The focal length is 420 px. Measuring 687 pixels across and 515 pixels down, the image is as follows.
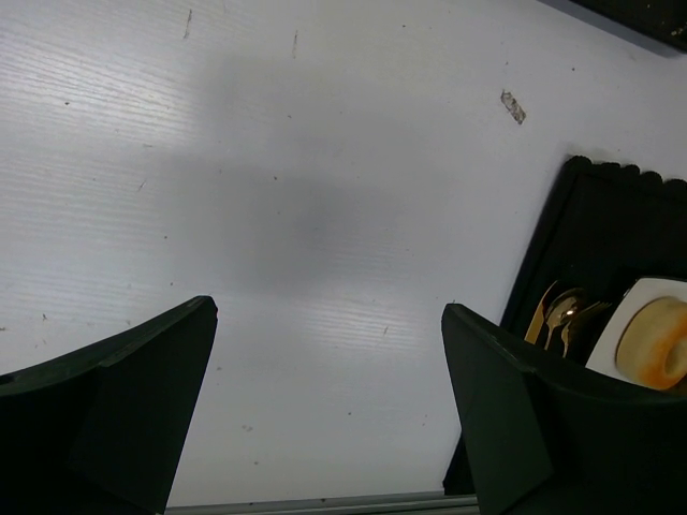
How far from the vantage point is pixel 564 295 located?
15.17 inches

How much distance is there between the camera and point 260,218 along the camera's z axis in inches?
11.71

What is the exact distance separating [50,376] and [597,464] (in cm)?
9.2

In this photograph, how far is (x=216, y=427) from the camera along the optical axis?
0.343 metres

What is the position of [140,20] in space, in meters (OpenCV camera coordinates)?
(-0.117, -0.138, 0.240)

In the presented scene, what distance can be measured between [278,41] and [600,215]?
303 mm

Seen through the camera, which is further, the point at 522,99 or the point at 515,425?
the point at 522,99

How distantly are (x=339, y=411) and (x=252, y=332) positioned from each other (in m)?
0.115

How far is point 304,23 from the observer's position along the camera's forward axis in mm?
265

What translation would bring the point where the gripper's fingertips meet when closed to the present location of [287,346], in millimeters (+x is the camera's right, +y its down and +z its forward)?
(-39, 51, 188)

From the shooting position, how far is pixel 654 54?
1.139 ft

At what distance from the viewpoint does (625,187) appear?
1.217 ft

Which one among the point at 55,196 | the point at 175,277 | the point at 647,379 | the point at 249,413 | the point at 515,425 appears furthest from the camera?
the point at 647,379

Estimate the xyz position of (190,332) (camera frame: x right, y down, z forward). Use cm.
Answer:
(-4.6, 2.1, 12.7)

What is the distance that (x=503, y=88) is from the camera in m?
0.319

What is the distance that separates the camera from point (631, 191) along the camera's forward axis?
376 millimetres

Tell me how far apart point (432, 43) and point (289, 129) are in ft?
0.384

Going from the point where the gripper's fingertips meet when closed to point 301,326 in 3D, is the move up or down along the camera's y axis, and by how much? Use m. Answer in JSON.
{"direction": "down", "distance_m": 0.035}

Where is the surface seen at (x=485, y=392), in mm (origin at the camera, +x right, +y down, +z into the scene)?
(36, 33, 105)

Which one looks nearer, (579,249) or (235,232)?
(235,232)

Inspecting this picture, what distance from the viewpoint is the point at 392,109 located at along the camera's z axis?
0.299 metres

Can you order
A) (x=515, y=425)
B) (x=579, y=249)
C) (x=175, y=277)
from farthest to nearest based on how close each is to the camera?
(x=579, y=249) > (x=175, y=277) > (x=515, y=425)

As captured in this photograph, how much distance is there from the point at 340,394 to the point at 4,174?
0.286 meters

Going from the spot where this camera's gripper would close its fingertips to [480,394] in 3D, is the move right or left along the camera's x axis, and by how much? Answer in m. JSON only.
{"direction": "right", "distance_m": 0.042}

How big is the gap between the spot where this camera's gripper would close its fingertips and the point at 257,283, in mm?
173

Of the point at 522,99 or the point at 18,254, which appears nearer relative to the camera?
the point at 18,254

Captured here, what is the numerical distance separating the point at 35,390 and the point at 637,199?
0.452 metres
